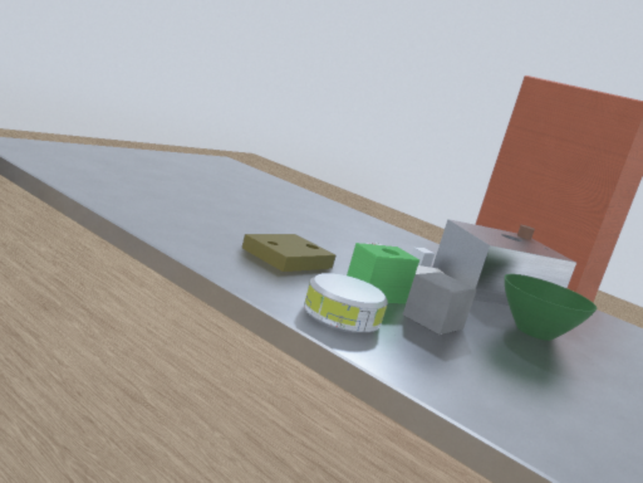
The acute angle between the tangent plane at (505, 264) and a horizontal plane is 90°.
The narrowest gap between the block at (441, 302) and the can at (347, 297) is 5cm.
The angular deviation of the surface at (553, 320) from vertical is 31°.
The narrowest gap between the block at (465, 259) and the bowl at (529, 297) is 3cm.
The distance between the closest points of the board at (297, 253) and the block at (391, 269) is 6cm.
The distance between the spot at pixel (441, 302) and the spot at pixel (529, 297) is 13cm.
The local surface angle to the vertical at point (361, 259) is 0°.
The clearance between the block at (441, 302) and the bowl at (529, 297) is 7cm.
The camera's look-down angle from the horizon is 14°.
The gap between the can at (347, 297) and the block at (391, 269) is 3cm.
